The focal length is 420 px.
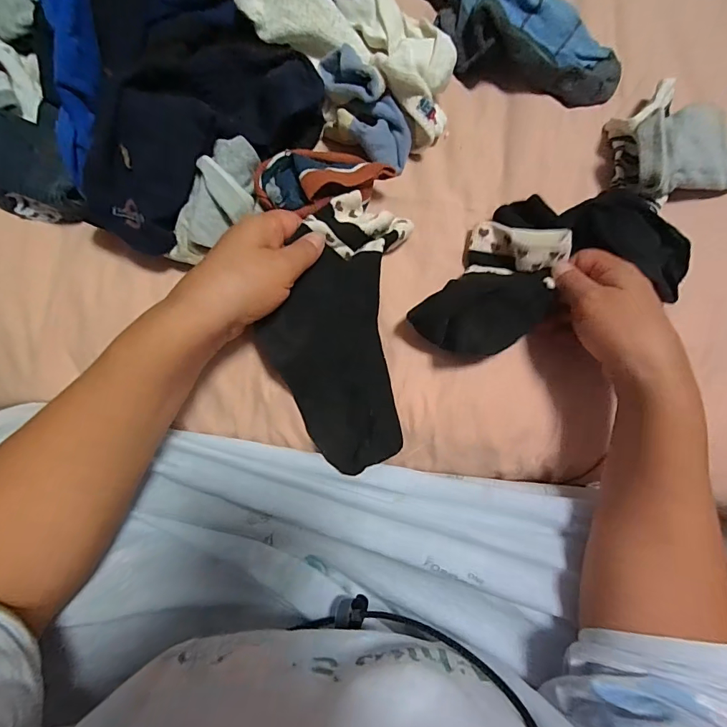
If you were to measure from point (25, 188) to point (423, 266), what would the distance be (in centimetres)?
31.0

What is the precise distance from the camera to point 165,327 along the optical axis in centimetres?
25.2

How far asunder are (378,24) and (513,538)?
0.43 m

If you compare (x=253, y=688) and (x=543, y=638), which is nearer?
(x=253, y=688)

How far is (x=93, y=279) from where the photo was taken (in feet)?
1.13

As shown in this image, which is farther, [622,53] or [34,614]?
[622,53]

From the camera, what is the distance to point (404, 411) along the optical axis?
346 mm

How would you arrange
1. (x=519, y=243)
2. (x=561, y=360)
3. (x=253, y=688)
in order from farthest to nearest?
1. (x=561, y=360)
2. (x=519, y=243)
3. (x=253, y=688)

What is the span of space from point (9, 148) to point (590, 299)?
434 millimetres

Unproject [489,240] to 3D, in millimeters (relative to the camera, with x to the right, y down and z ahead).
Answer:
(105, -101, 341)

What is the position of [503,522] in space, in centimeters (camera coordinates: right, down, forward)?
(11.6, 13.1, 33.9)

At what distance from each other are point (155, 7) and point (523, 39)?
29.0cm

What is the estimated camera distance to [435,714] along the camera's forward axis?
0.791 feet

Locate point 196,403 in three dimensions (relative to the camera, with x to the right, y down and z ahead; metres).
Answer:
(-0.138, 0.034, 0.356)

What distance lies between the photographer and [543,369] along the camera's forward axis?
358 millimetres

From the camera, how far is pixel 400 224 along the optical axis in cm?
33.8

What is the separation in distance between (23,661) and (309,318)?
255 millimetres

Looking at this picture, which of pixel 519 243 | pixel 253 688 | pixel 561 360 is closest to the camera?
pixel 253 688

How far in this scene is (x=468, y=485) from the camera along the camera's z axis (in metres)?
0.35

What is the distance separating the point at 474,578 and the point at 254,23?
46.7 cm

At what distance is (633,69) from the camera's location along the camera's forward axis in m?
0.37

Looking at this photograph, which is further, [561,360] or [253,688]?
[561,360]

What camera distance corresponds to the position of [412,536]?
0.34 metres
